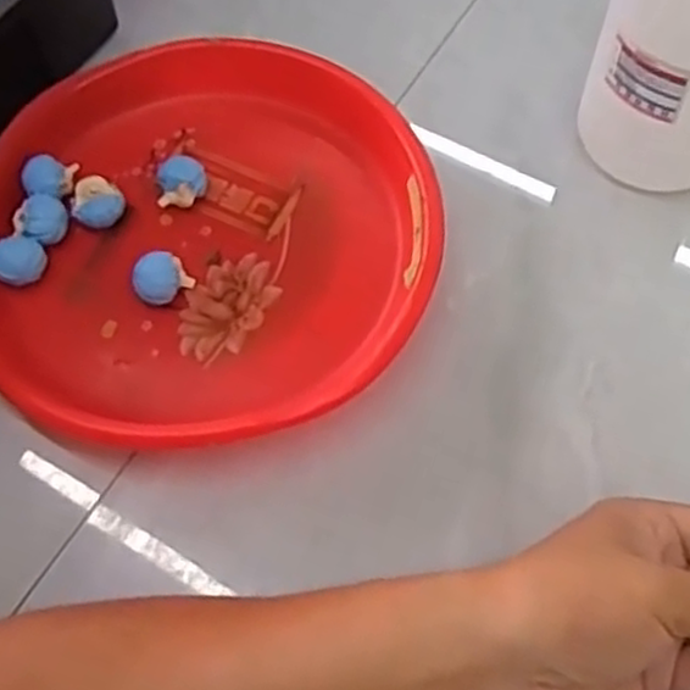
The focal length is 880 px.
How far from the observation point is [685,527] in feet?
1.25

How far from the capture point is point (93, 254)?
489 mm

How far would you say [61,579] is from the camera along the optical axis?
0.43m

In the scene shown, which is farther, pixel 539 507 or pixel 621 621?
pixel 539 507

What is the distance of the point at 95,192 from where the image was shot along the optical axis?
1.560ft

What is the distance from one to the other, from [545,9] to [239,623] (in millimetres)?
435

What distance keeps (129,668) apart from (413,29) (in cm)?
41.6

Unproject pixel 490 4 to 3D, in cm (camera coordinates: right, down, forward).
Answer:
(9.9, -23.2, 57.7)

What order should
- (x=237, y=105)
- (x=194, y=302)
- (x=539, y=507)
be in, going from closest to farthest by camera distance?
(x=539, y=507) < (x=194, y=302) < (x=237, y=105)

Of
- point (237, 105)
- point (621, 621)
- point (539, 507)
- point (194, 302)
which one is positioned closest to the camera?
point (621, 621)

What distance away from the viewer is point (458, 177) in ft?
1.62

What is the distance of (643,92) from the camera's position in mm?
432

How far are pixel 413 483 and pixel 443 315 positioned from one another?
3.69 inches

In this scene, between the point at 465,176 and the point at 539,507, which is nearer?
the point at 539,507

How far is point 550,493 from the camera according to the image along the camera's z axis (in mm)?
432

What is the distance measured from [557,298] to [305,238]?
14.3 centimetres

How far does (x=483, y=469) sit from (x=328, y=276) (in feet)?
0.43

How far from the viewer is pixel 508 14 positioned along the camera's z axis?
1.875 ft

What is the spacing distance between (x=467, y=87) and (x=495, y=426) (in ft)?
0.74

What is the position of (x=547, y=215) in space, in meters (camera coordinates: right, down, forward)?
(0.115, -0.074, 0.489)

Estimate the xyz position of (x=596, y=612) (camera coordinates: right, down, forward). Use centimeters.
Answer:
(9.3, 9.7, 33.4)

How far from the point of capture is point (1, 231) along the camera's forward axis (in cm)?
48.2
